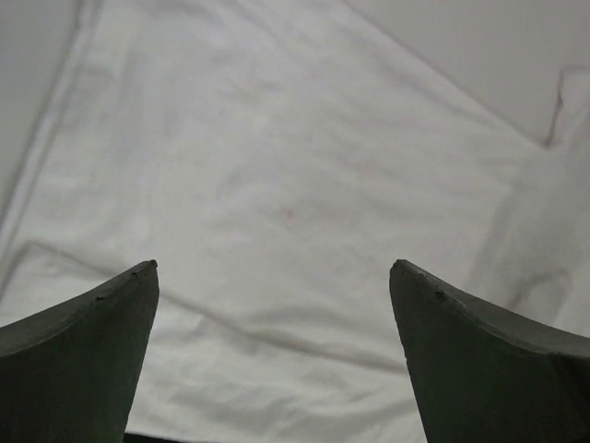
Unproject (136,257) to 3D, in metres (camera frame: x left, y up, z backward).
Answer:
(0.107, -0.025, -0.263)

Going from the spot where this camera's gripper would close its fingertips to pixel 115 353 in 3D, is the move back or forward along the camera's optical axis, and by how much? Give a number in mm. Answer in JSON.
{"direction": "back", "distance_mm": 40}

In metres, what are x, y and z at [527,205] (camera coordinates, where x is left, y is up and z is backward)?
(-0.249, 0.017, -0.434)

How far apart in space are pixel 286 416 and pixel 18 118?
30.1cm

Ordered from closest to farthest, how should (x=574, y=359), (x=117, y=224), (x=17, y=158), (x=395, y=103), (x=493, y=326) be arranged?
1. (x=574, y=359)
2. (x=493, y=326)
3. (x=17, y=158)
4. (x=117, y=224)
5. (x=395, y=103)

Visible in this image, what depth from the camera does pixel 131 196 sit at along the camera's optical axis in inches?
10.01

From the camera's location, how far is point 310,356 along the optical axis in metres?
0.343

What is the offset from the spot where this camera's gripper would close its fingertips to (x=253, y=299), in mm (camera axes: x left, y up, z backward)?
(24, -41, -159)

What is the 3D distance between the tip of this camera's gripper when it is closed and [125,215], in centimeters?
14.9

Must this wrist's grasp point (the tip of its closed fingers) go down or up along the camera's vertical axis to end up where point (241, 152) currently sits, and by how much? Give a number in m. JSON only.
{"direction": "up", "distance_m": 0.068}

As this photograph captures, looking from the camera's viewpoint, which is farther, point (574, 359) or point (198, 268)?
point (198, 268)

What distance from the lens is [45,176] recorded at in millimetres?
230

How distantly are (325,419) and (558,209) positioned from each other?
345mm

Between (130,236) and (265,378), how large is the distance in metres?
0.162

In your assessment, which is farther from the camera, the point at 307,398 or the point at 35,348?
the point at 307,398

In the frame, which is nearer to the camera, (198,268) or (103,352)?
(103,352)

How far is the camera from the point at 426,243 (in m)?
0.378

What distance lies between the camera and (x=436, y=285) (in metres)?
0.115

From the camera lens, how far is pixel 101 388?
0.100 meters

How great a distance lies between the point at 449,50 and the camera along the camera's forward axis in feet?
1.146

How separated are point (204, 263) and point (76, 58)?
0.502 ft

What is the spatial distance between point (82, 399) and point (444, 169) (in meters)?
0.350

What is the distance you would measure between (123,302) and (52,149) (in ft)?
0.536

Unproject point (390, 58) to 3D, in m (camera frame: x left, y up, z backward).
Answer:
(-0.077, 0.132, -0.324)

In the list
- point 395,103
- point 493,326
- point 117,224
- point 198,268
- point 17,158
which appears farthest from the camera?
point 395,103

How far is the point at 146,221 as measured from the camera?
10.28 inches

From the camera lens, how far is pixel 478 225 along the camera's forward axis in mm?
406
